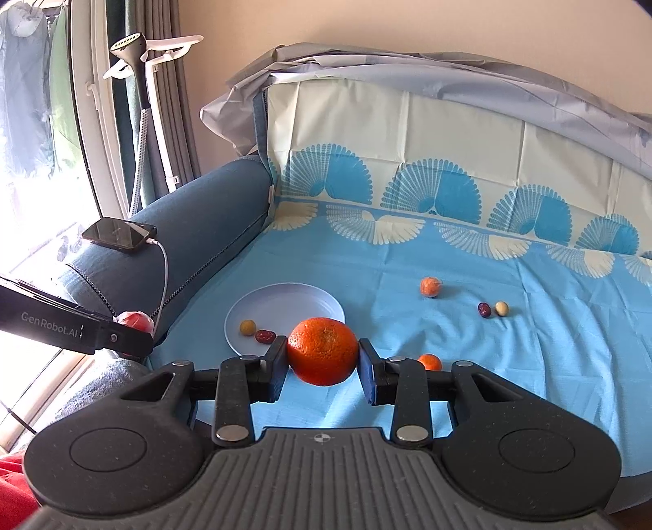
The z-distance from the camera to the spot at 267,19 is 74.9 cm.
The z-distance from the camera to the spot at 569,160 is 56.8 cm.
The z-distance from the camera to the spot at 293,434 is 5.8 cm.
